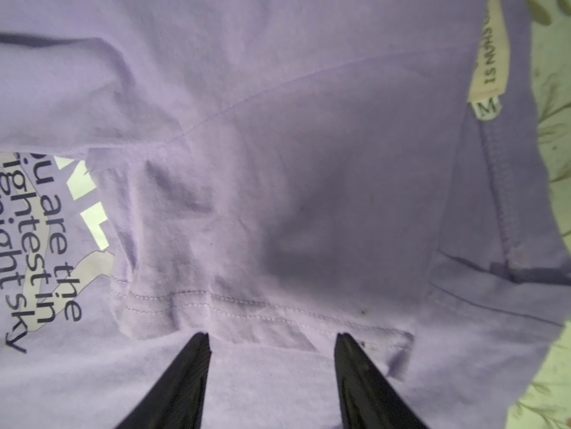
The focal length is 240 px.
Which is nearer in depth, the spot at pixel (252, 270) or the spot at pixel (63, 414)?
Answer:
spot at pixel (252, 270)
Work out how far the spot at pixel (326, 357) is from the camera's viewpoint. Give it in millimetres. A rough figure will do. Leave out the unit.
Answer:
132
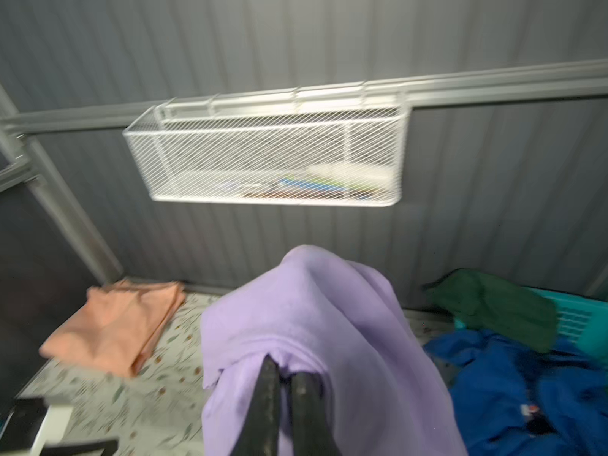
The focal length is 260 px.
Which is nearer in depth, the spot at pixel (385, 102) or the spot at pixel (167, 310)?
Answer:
spot at pixel (385, 102)
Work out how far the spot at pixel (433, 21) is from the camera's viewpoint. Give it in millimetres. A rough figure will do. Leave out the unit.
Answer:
324
